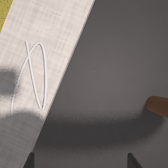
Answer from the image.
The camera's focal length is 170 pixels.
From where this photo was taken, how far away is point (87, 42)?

About 37.4 inches from the camera.

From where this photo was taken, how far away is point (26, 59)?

About 9.7 inches from the camera.

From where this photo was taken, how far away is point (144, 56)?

About 38.0 inches from the camera.

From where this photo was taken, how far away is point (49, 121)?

About 37.3 inches from the camera.

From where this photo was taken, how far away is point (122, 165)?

About 38.2 inches from the camera.

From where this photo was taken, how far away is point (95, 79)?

About 37.6 inches from the camera.

